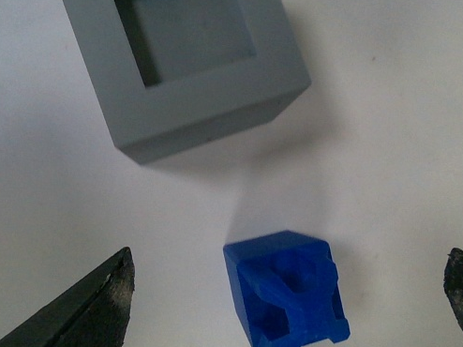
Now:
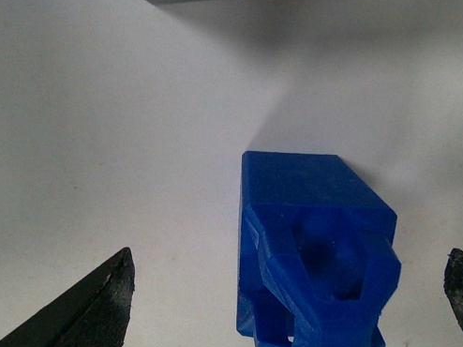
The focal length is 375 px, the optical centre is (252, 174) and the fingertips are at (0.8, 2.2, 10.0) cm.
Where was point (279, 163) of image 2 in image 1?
[250, 242]
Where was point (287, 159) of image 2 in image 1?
[254, 240]
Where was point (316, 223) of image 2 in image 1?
[283, 262]
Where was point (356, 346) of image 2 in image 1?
[327, 316]
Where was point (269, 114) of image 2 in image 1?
[233, 215]
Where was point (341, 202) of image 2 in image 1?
[293, 245]
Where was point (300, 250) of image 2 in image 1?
[278, 275]
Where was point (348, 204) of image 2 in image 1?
[297, 245]
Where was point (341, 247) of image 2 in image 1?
[303, 273]
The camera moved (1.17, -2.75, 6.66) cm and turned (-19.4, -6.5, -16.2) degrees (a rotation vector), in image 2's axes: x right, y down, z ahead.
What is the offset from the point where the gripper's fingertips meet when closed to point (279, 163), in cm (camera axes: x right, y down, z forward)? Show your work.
In image 1: (250, 242)
Lens distortion: small
Corrected for the turn = (250, 242) rotated by (19.4, 6.5, 16.2) degrees = (292, 118)
Shift in y = 118 − 163 = -45 px
Pixels from centre = 118 − 174 = -56 px
Depth = (focal length × move down − pixels from centre × move ahead) ÷ shift = (375 × (-2.75) − (-56) × 6.66) ÷ (-45) = (-1031.25 − (-372.96)) ÷ (-45) = -658.29 ÷ (-45) = 14.6 cm
Right of the camera = (x − centre x) × depth ÷ focal length = (279 − 252) × 14.6 ÷ 375 = 1.1 cm
Down from the camera = (y − centre y) × depth ÷ focal length = (163 − 174) × 14.6 ÷ 375 = -0.4 cm
Offset = (right, down, depth) − fingertips = (1.1, -0.4, 14.6) − (0.8, 2.2, 10.0) = (0.3, -2.6, 4.6) cm
Between the fingers? no
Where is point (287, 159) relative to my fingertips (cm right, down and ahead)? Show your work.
In image 1: (254, 240)
Lens distortion: small
Corrected for the turn = (254, 240) rotated by (19.4, 6.5, 16.2) degrees = (296, 117)
Shift in y = 117 − 159 = -42 px
Pixels from centre = 117 − 174 = -57 px
Depth = (focal length × move down − pixels from centre × move ahead) ÷ shift = (375 × (-2.75) − (-57) × 6.66) ÷ (-42) = (-1031.25 − (-379.62)) ÷ (-42) = -651.63 ÷ (-42) = 15.5 cm
Right of the camera = (x − centre x) × depth ÷ focal length = (287 − 252) × 15.5 ÷ 375 = 1.4 cm
Down from the camera = (y − centre y) × depth ÷ focal length = (159 − 174) × 15.5 ÷ 375 = -0.6 cm
Offset = (right, down, depth) − fingertips = (1.4, -0.6, 15.5) − (0.8, 2.2, 10.0) = (0.6, -2.8, 5.5) cm
Between the fingers? no
